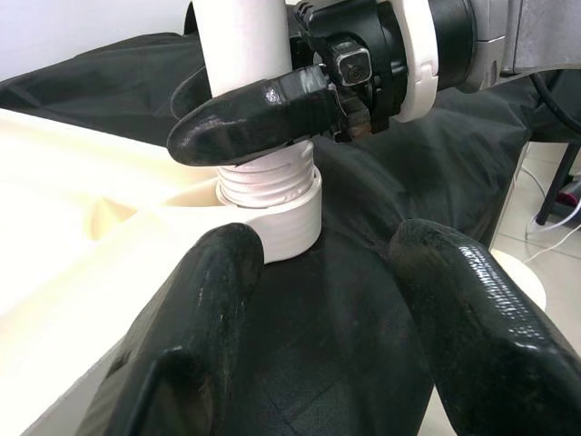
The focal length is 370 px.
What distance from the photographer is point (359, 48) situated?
12.9cm

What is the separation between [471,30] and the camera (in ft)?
0.447

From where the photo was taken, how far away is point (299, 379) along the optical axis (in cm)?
13.2

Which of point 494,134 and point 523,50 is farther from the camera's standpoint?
point 494,134

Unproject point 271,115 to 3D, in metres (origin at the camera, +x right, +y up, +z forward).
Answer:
(-0.008, 0.035, 0.130)

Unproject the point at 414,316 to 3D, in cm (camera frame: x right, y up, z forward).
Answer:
(2.8, -2.4, 8.7)

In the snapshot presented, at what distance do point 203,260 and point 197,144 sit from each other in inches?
2.86

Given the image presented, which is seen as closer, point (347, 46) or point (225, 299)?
point (225, 299)

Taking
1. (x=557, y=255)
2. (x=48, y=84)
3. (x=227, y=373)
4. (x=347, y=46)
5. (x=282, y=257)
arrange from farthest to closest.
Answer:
(x=557, y=255) > (x=48, y=84) > (x=282, y=257) > (x=347, y=46) > (x=227, y=373)

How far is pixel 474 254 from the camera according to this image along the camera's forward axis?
0.071 m

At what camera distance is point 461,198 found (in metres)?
0.214

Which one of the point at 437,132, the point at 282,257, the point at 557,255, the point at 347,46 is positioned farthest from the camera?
the point at 557,255

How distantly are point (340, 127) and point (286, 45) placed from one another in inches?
1.55

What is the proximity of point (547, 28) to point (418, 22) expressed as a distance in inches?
2.05

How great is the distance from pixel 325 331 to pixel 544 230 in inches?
41.67

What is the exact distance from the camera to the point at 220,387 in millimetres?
62

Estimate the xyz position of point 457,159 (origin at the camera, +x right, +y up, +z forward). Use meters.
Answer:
(0.103, 0.036, 0.236)

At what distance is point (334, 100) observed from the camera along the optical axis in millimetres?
135

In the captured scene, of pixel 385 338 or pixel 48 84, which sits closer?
pixel 385 338

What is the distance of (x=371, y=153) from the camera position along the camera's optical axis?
0.235 m

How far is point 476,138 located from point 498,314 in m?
0.222

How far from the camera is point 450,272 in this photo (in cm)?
7.0

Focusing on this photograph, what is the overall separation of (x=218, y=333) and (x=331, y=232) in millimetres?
136
